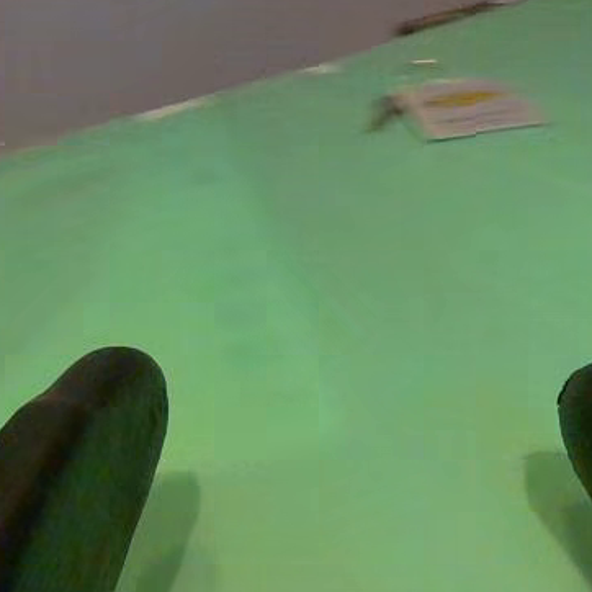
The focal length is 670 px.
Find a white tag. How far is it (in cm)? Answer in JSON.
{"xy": [461, 107], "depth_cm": 33.6}
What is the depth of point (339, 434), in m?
0.146
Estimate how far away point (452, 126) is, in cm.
31.5
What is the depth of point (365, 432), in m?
0.146
